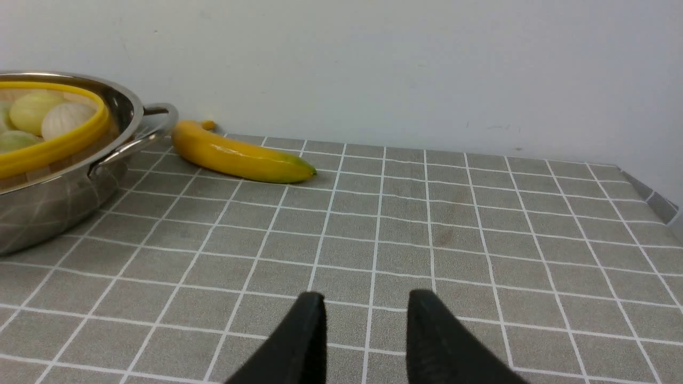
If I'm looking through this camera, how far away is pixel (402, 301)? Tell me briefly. Pixel (402, 301) lies at roughly 334 mm from the camera.
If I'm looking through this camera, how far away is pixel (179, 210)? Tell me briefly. Pixel (179, 210) lies at roughly 414 mm from the camera.
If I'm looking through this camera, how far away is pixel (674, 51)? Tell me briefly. Pixel (674, 51) lies at roughly 468 mm from the camera.
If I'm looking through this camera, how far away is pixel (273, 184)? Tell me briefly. Pixel (273, 184) lies at roughly 459 mm from the camera.
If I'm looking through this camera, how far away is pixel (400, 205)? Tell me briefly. Pixel (400, 205) lies at roughly 439 mm from the camera.
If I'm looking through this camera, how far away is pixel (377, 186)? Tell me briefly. Pixel (377, 186) lies at roughly 465 mm from the camera.
